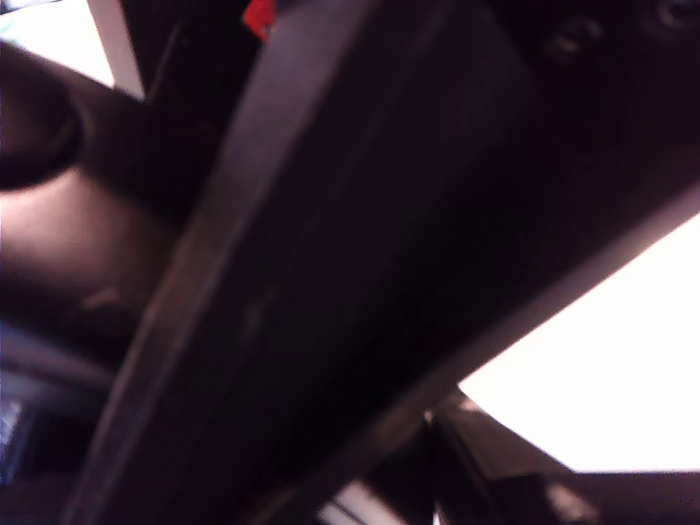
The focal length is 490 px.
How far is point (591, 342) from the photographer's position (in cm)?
29.4

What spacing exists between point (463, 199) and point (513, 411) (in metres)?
0.243

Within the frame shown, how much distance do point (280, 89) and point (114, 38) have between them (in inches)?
2.65

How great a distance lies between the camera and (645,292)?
314 mm

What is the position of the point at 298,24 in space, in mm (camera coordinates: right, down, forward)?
(-6, -23, 46)

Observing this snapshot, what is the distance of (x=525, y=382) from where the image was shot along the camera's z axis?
282 millimetres

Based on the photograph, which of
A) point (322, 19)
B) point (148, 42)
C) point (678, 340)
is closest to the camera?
point (322, 19)

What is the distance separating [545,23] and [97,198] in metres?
0.046

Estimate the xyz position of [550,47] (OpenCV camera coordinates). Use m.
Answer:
(0.019, -0.022, 0.049)

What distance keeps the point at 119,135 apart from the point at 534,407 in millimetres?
266

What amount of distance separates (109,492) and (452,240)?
4.8 centimetres

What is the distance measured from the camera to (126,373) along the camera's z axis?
55 mm

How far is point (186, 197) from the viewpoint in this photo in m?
0.050

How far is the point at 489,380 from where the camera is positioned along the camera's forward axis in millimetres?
288

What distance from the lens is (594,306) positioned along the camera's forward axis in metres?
0.312

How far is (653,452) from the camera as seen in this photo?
0.241 m

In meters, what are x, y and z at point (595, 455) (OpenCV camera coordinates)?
(0.115, 0.090, 0.245)

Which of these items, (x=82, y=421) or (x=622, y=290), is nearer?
(x=82, y=421)

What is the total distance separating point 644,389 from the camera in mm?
266

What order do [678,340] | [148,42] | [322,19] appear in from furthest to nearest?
[678,340]
[148,42]
[322,19]

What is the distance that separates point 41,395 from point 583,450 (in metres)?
0.254

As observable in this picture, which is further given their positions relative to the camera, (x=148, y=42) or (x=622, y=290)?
(x=622, y=290)

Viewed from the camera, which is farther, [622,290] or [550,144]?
[622,290]
